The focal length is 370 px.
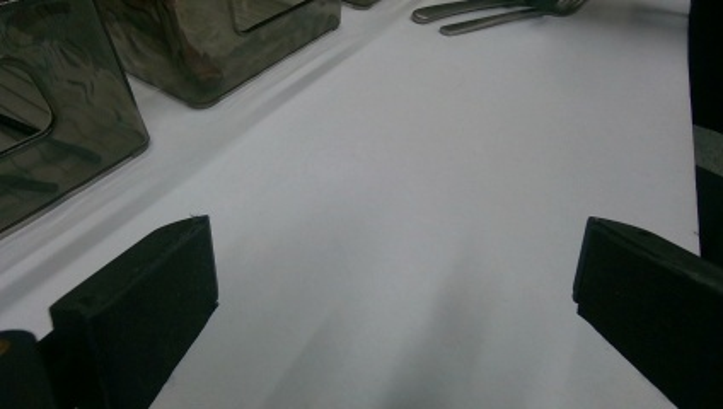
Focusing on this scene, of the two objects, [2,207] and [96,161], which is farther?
[96,161]

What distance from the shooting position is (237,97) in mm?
225

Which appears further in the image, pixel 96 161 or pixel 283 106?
pixel 283 106

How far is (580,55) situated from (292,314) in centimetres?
31.5

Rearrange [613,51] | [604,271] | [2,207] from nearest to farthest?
1. [604,271]
2. [2,207]
3. [613,51]

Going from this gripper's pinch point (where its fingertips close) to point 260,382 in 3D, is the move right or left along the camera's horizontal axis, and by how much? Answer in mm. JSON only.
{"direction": "left", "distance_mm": 44}

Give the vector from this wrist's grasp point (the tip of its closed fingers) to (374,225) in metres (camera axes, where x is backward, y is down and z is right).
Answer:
(-0.060, 0.002, -0.004)

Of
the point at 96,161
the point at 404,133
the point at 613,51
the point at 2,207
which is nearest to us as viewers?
the point at 2,207

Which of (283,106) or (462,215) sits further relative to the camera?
(283,106)

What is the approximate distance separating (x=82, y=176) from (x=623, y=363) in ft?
0.794

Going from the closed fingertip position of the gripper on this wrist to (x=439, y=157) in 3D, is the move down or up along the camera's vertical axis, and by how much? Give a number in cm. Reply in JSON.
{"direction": "up", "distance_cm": 3.4}

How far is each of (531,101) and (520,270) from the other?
0.468ft

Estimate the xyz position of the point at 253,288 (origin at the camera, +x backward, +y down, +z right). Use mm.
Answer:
(-148, 34, -43)

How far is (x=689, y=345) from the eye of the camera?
2.51 inches

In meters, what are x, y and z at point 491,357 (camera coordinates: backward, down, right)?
(-0.140, 0.058, 0.049)

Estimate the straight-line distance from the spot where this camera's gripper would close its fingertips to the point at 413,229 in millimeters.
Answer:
63

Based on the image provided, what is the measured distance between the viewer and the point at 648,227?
190mm

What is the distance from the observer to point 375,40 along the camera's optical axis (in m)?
0.289

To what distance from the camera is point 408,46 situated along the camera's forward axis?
0.944 feet

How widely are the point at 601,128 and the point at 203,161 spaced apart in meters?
0.247

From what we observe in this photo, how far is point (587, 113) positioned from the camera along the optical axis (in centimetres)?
25.3

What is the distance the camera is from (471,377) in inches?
5.28

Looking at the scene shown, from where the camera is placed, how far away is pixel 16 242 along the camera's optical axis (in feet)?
0.491

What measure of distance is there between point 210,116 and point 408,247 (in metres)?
0.136

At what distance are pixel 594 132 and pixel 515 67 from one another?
0.080 meters

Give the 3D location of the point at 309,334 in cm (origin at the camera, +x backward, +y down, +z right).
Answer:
(-13.8, 4.9, -1.9)

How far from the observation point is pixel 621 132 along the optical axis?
242 millimetres
